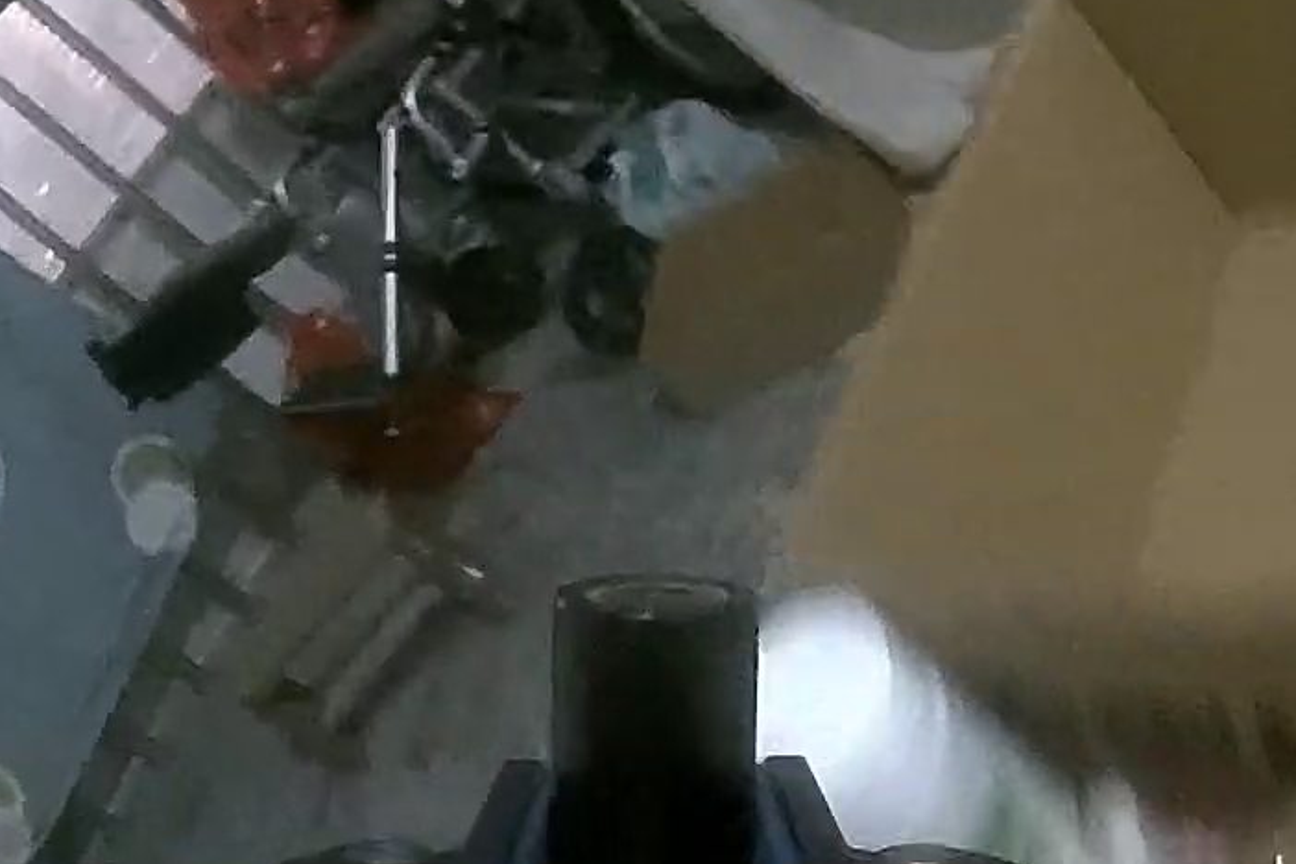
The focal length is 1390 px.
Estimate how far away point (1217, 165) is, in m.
0.412
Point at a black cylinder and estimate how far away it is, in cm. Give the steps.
Location: (648, 861)
Endpoints: (548, 805), (751, 811)
Size in the image = √((751 - 548)² + (811 - 805)²) = 203 px
Actual size ≈ 1.8 cm
Distance = focal length × actual size / size in the image = 1390 × 1.8 / 203 = 12.3 cm
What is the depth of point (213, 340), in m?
1.797
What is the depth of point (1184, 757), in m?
0.286
